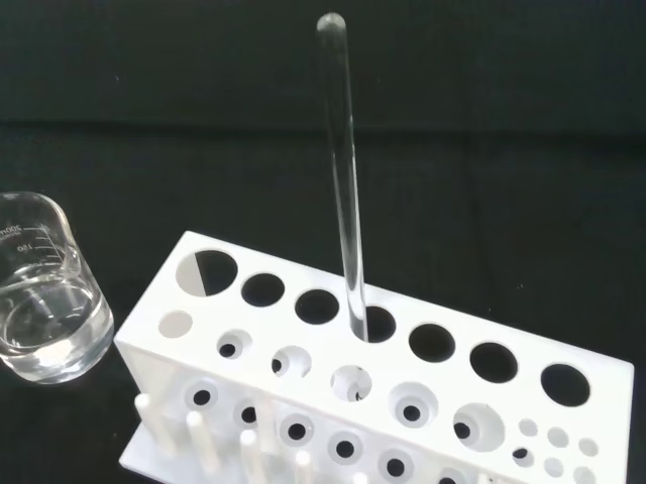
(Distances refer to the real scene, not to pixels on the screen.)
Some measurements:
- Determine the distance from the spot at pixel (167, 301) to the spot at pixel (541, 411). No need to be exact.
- They're about 176 mm apart.
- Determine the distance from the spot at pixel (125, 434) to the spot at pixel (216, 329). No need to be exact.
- They're about 108 mm apart.
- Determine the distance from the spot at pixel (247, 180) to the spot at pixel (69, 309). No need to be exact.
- They're about 180 mm apart.
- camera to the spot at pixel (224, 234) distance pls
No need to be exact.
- Looks like 437 mm.
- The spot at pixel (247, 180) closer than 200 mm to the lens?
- nope
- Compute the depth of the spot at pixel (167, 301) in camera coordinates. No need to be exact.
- About 297 mm from the camera.
